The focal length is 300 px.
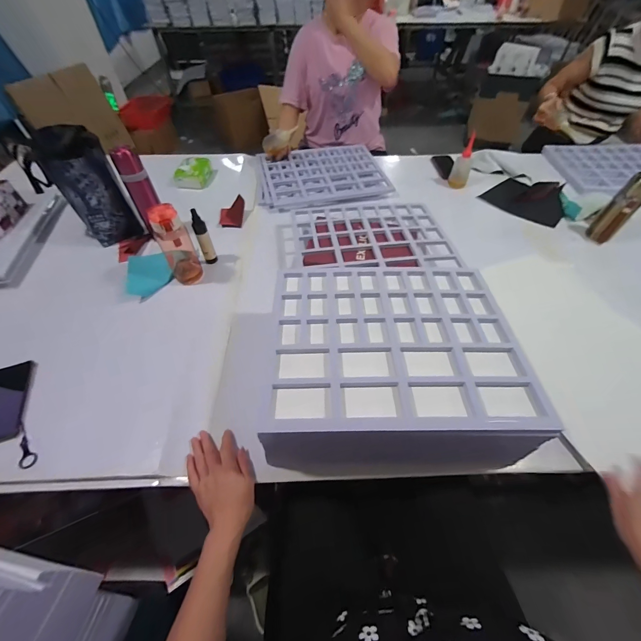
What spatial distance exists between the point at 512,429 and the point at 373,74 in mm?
1345

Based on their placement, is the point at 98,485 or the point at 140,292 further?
the point at 140,292

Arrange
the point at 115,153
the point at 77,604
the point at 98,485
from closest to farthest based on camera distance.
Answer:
the point at 77,604
the point at 98,485
the point at 115,153

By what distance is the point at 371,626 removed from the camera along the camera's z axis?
0.259 metres

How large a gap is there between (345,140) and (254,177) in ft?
1.869

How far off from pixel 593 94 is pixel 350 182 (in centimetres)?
128.7

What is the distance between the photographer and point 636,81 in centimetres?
130.5

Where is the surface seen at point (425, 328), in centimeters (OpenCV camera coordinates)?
(19.4, 1.4, 55.5)

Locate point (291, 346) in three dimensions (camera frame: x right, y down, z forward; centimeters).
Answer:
(-5.0, 4.5, 51.5)

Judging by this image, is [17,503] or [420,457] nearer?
[420,457]

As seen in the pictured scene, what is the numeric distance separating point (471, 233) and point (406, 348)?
2.977ft

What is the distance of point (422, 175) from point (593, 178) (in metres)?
0.648

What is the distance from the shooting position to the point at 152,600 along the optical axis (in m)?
0.778

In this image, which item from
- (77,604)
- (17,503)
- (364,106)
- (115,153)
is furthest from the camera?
(364,106)

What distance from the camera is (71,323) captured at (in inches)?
41.48

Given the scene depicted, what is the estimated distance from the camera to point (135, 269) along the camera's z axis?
0.778 m

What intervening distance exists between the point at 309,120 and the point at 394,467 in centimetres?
147.0

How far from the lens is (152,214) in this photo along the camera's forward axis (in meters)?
0.671

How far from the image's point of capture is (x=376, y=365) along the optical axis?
1.640 feet

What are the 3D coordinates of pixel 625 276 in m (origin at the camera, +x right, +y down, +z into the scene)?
(0.962, -0.140, 0.947)

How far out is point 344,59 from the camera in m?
1.165

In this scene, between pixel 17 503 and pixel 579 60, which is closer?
pixel 17 503

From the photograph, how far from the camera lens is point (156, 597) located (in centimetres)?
78.9
